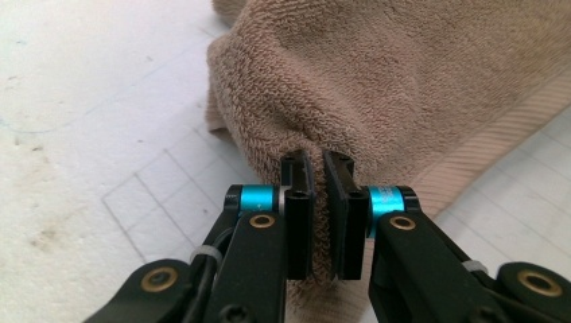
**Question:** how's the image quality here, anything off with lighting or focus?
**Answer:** Bright and clear enough to see the fabric texture, though the upper left is close to washed out.

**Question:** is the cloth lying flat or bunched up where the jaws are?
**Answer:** bunched up

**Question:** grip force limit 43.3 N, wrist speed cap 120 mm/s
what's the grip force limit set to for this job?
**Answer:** 43.3 N

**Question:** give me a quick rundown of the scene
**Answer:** A black two-finger gripper with blue metallic parts has its jaws around part of a brown terry towel. The towel rests on a whitish surface with thin grid lines drawn on it. There are a few stains and a faint blue line on the left side of the surface.

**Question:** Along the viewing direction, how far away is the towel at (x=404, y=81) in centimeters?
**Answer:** That's 13.6 cm.

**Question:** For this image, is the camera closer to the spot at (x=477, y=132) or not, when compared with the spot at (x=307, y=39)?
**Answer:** Nope

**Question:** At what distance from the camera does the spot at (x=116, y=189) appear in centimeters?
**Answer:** I'd say 15.0 cm.

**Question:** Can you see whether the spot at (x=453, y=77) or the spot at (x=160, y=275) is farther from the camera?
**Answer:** That would be the spot at (x=453, y=77).

